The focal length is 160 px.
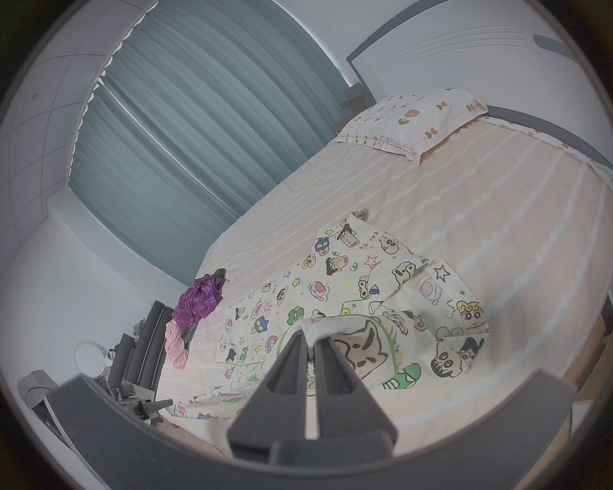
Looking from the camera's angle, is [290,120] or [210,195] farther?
[210,195]

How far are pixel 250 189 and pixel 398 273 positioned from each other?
1593 millimetres

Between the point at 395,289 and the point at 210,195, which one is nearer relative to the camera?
the point at 395,289

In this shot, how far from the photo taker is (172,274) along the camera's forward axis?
2.073 metres

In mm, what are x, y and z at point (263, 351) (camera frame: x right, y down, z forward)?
(-95, 237, 324)

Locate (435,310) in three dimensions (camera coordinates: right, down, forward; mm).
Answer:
(177, 90, 183)

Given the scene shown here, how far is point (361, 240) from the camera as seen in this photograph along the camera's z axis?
34.4 centimetres

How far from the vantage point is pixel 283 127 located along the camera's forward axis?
1245 mm

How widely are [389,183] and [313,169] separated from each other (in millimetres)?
607

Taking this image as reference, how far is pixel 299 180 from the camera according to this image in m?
0.952

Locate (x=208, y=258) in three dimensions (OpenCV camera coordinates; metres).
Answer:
(-0.838, 0.113, 1.292)

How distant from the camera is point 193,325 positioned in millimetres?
657

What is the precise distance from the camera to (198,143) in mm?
1189

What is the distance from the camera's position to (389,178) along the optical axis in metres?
0.422

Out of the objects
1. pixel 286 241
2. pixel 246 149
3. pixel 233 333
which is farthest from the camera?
pixel 246 149

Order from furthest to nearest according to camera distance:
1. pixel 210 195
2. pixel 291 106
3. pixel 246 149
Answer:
pixel 210 195 → pixel 246 149 → pixel 291 106

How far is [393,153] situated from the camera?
486 mm

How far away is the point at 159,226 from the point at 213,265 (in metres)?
1.340

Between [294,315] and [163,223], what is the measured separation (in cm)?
212.5

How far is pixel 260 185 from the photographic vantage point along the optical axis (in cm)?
152.9

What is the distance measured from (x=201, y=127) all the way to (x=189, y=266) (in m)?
1.772

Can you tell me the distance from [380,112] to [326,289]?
2.717ft
